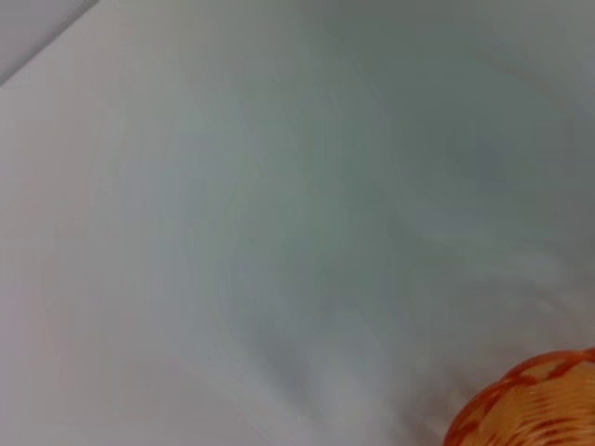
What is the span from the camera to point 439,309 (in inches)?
9.24

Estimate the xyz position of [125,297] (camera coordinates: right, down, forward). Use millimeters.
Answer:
(-71, 31, 243)

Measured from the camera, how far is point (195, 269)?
24.5 cm

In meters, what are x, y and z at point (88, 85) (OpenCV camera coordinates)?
(-0.097, -0.067, 0.273)

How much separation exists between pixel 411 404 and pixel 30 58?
237mm

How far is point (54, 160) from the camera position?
26.3 centimetres

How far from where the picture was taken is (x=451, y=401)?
0.736 ft

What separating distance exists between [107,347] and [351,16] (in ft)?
0.622

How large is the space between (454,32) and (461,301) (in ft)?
0.421

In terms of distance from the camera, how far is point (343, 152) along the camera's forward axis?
0.842 feet

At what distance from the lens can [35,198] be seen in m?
0.258

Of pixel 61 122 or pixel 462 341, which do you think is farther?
pixel 61 122

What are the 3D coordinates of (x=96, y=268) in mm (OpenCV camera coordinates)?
(-85, 18, 247)

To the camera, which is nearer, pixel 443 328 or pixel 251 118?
pixel 443 328

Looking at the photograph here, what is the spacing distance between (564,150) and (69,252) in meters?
0.222

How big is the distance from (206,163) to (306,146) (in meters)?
0.046

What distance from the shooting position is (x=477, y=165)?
9.91 inches

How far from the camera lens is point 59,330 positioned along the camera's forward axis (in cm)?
24.0

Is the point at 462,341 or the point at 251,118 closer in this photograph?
the point at 462,341

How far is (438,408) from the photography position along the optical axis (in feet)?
0.735

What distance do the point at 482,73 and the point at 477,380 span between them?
138 mm
